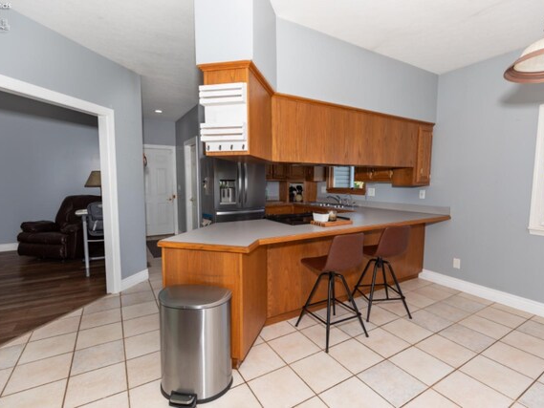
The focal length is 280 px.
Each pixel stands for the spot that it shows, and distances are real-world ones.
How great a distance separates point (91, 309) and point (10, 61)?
232cm

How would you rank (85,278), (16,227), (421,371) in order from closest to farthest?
(421,371) → (85,278) → (16,227)

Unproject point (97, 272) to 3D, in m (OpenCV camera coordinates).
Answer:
(-2.49, 0.99, 4.04)

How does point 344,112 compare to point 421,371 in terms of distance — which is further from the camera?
point 344,112

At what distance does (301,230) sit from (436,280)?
7.90 ft

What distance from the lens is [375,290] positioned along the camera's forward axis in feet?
10.8

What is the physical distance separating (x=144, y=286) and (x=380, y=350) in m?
2.85

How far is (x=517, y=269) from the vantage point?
2.87 metres

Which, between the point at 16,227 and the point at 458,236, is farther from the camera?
the point at 16,227

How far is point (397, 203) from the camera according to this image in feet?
13.0

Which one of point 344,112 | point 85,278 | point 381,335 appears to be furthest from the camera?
point 85,278

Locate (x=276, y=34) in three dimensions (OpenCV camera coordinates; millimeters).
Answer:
(45, -1483, 2428)

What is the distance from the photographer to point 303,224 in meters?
2.70

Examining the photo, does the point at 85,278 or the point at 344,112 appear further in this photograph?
the point at 85,278

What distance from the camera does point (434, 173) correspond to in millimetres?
3594

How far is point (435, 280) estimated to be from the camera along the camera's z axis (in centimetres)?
359

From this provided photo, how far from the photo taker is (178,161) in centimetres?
619

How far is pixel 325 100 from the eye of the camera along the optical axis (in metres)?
2.77

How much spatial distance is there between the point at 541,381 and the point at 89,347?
3.31 m

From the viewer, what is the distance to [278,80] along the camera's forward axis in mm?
2498

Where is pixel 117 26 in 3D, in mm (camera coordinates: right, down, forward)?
(-1360, -1565, 2481)

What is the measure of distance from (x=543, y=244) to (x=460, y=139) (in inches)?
55.8

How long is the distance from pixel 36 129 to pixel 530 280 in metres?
7.80
